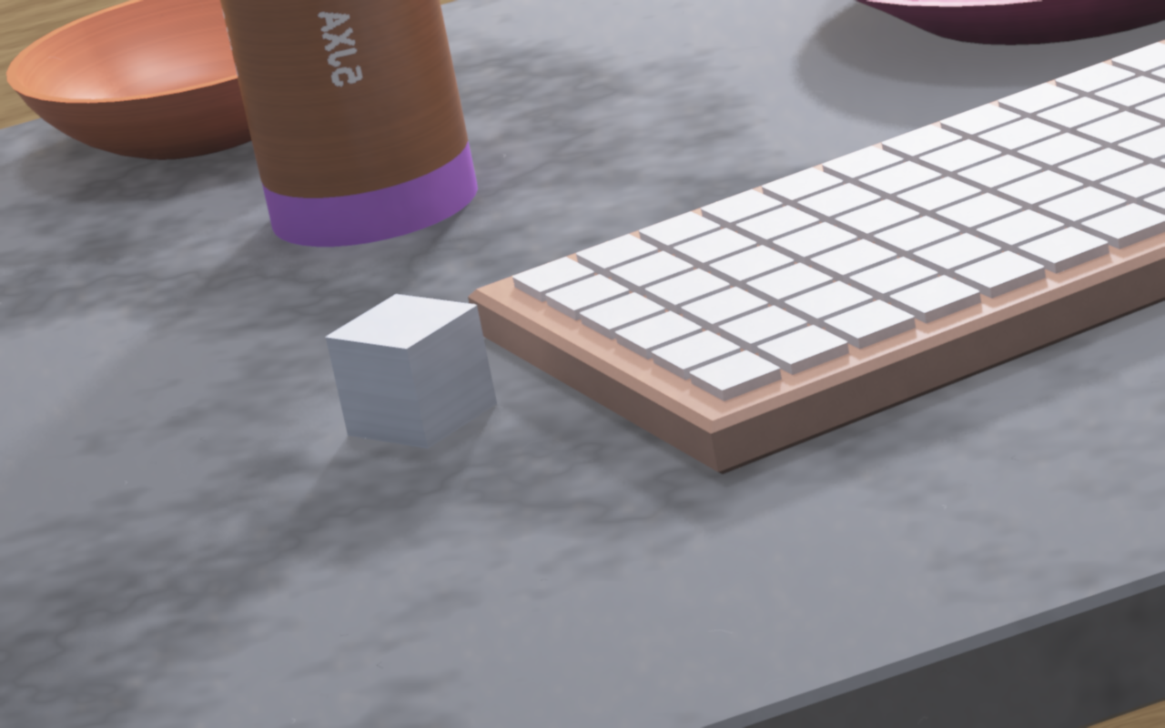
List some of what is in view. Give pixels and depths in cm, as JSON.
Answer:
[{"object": "bowl", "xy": [138, 65], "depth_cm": 126.0}]

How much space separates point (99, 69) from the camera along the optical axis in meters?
1.253

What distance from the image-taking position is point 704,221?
102.5cm

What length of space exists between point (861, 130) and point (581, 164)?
0.083 m

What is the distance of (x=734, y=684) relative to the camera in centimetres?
81.7

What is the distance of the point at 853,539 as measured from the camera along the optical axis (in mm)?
871

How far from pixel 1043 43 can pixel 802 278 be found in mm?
214

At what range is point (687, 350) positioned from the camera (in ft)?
3.101

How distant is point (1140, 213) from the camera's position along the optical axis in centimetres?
97.4

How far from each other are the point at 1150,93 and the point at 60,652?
346 millimetres

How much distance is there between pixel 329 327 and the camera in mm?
1051

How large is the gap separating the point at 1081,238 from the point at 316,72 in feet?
0.780

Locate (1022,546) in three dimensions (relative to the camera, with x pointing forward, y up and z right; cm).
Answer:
(85.3, -4.0, 9.6)

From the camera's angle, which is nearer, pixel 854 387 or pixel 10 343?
pixel 854 387

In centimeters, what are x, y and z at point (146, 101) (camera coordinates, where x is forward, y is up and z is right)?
(116.9, 7.9, -13.0)

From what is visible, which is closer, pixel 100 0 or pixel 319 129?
pixel 319 129

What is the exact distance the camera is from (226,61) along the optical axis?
1.261m

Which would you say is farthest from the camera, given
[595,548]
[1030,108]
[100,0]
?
[100,0]
